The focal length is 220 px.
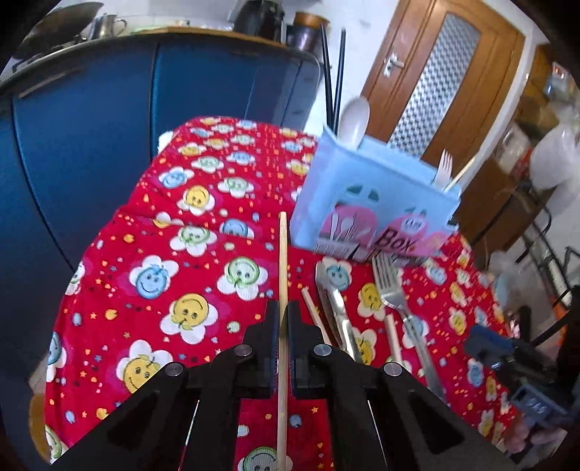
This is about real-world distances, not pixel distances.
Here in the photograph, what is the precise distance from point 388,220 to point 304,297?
0.337 feet

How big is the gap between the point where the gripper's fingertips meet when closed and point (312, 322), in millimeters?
51

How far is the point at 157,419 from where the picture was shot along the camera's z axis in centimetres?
4.1

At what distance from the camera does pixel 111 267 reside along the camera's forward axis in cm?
14.3

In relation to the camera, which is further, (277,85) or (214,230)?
(277,85)

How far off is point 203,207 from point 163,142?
270 millimetres

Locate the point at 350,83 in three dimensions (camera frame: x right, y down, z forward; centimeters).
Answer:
(43.8, -110.6, 115.8)

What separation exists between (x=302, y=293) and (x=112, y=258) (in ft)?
0.547

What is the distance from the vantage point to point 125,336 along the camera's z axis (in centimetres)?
11.8

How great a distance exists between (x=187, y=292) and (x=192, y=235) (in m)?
0.058

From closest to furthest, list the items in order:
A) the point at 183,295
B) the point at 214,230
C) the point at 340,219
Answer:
1. the point at 183,295
2. the point at 340,219
3. the point at 214,230

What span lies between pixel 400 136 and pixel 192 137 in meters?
1.419

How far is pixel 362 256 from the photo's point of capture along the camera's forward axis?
226mm

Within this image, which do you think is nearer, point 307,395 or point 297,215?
point 307,395

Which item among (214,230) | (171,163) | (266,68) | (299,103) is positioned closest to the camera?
(214,230)

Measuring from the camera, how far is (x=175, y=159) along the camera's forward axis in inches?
9.95

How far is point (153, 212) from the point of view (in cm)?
20.1

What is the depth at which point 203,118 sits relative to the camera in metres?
0.381

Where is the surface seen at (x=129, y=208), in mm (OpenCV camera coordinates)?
(-168, -43, 197)

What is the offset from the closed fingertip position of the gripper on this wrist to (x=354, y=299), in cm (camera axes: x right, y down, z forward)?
(6.4, 1.2, 6.5)

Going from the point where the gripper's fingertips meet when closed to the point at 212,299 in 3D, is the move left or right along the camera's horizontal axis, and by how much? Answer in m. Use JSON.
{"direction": "left", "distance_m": 0.054}

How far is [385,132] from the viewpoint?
1251 millimetres

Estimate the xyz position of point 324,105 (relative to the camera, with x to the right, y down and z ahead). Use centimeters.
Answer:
(27.9, -100.9, 133.6)

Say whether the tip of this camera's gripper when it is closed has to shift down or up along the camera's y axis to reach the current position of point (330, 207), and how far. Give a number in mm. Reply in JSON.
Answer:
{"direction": "up", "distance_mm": 70}

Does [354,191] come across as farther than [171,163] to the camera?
No

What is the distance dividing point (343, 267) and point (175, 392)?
190 millimetres

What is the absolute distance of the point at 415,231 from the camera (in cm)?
20.2
